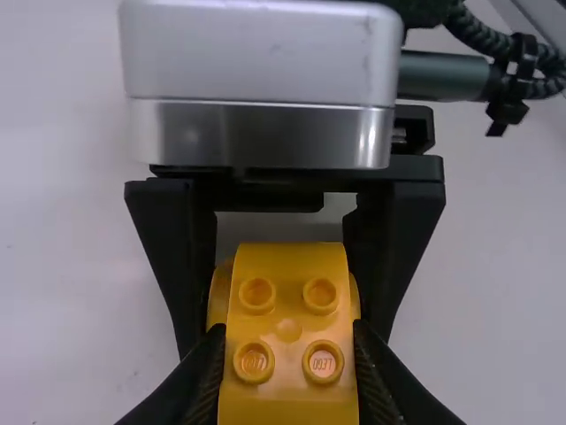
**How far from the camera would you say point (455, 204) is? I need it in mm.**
It's 202mm away.

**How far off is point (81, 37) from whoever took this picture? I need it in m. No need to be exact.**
It's roughly 0.27m from the lens.

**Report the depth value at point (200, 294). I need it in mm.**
Looks like 115mm.

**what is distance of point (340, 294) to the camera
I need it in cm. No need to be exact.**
9cm.

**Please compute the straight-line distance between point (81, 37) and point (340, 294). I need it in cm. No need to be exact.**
It comes to 30cm.

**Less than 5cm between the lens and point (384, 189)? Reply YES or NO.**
NO.

